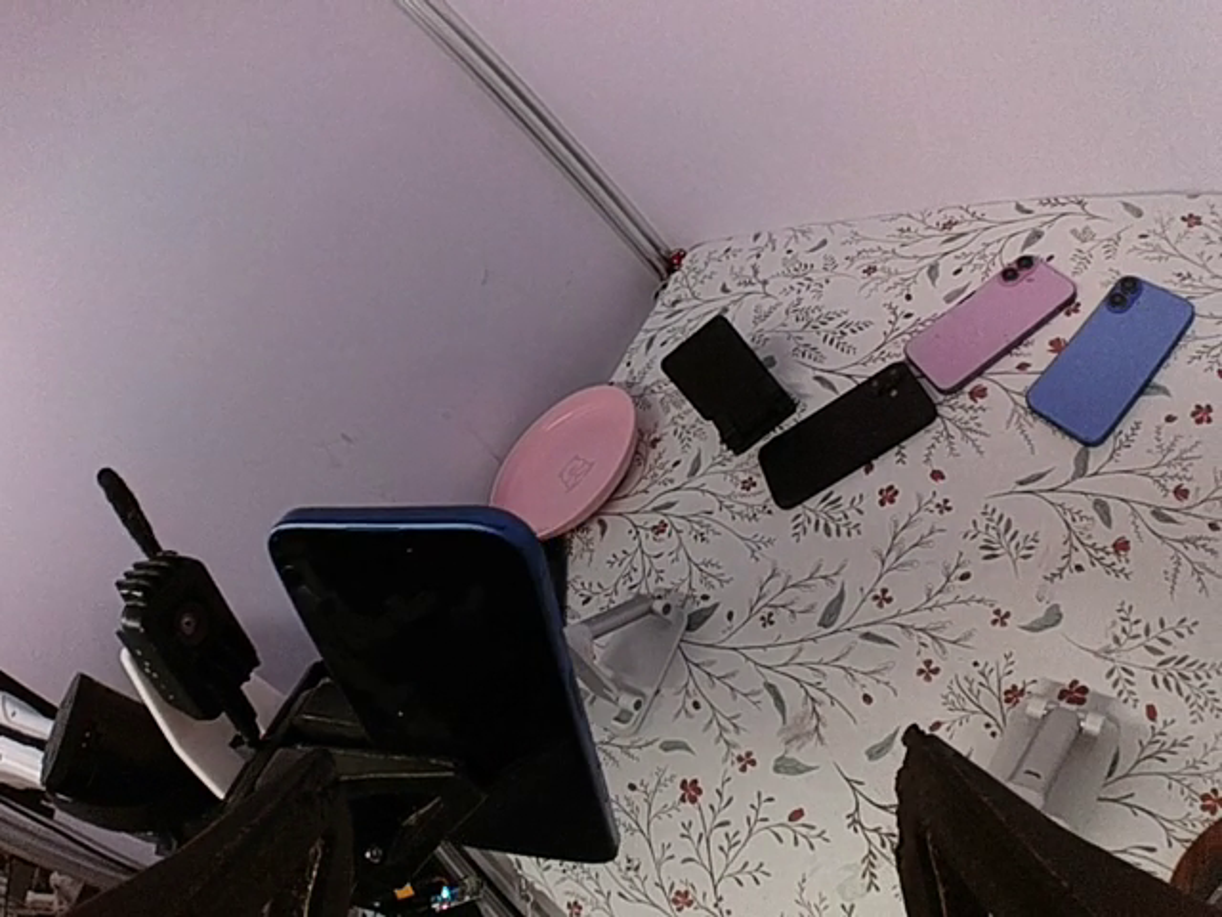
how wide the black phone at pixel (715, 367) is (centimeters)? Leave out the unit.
6.6

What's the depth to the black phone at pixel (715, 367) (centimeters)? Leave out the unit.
53.0

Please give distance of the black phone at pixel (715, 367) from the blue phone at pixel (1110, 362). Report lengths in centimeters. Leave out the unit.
31.3

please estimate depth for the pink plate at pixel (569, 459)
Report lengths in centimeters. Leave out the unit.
71.3

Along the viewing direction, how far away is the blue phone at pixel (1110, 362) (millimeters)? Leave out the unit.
357

